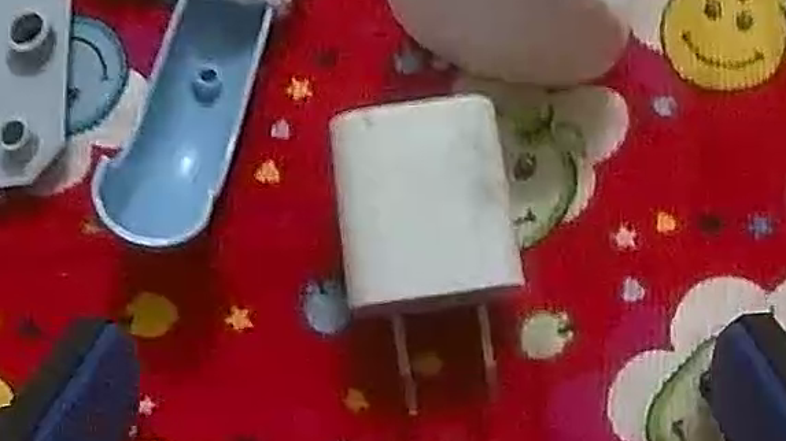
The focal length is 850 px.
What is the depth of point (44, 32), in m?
0.154
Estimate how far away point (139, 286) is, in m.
0.138
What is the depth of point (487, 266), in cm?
11.5
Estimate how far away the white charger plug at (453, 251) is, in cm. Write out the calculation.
Physical size ≈ 2.4 cm
Edges: (344, 265), (514, 244)
Size in the image = √((514 - 344)² + (265 - 244)²) = 171 px
Depth = focal length × physical size / size in the image = 850 × 2.4 / 171 = 11.9 cm
